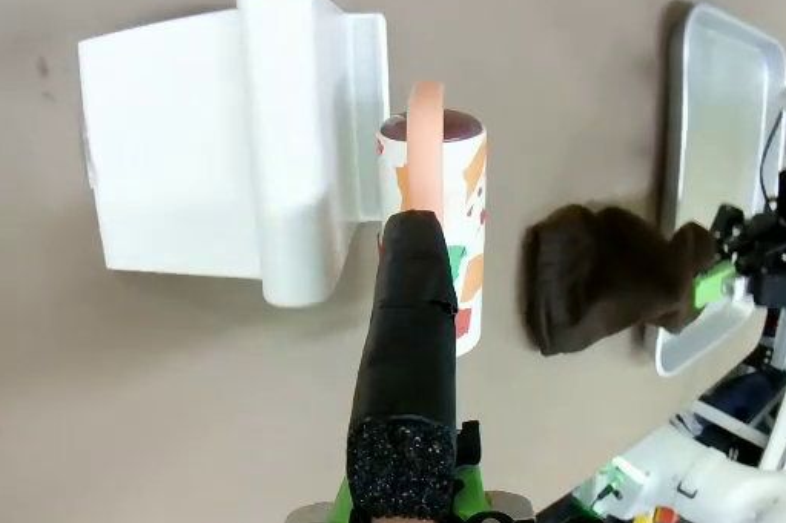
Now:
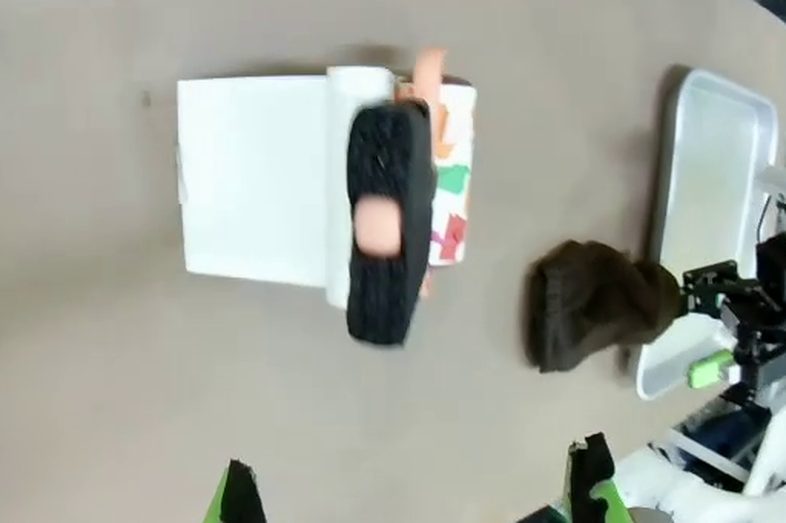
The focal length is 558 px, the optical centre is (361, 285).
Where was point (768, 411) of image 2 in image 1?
[784, 373]
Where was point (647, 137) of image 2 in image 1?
[652, 81]
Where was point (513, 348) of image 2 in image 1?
[513, 329]
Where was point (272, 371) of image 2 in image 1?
[226, 378]
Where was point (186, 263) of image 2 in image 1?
[105, 258]
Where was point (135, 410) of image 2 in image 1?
[70, 432]
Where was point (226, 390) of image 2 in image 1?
[173, 403]
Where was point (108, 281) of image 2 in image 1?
[18, 286]
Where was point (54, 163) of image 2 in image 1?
out of view
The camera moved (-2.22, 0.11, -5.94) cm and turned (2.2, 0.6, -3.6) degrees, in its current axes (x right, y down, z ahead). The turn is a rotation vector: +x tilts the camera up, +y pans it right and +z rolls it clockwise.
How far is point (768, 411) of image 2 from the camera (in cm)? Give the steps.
Same point in image 1: (784, 373)
Lens distortion: too large to triangulate
Depth by eye ≈ 207.4 cm
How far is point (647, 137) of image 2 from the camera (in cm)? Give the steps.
Same point in image 1: (652, 81)
Lens distortion: too large to triangulate
Depth by eye ≈ 47.0 cm
